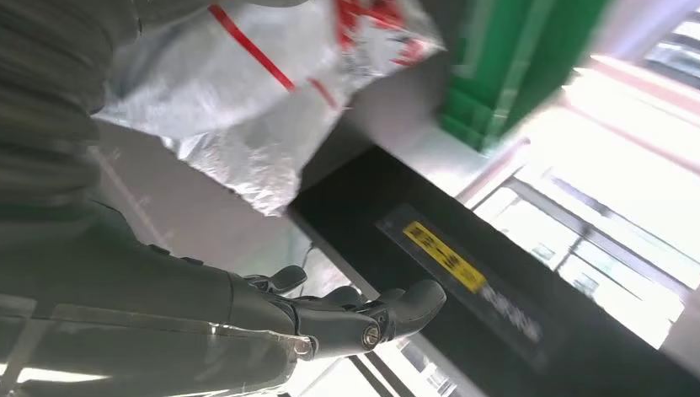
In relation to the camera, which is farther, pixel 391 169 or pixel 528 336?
pixel 391 169

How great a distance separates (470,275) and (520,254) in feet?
0.176

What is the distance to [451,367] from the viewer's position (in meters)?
0.292

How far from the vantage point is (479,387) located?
0.278m

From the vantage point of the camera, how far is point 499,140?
515mm

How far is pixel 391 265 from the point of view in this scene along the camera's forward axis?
0.347m

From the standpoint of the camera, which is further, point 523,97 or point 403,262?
point 523,97

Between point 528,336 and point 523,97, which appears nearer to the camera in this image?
point 528,336

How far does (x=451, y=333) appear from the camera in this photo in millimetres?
303

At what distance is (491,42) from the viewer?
1.427 feet

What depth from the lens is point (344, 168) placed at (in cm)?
42.7

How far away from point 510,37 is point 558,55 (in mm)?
217

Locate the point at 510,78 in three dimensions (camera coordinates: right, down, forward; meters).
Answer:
(0.188, -0.141, 0.428)

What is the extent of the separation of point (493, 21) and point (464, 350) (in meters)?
0.362

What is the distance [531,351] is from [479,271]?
76 millimetres

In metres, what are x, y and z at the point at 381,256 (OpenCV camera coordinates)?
(0.030, 0.057, 0.353)

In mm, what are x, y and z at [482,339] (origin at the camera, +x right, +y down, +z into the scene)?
(110, 117, 299)

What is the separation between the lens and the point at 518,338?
0.971 ft

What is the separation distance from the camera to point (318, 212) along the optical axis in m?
0.390

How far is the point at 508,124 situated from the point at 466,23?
15.9 cm

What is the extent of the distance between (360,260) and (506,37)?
0.305 meters
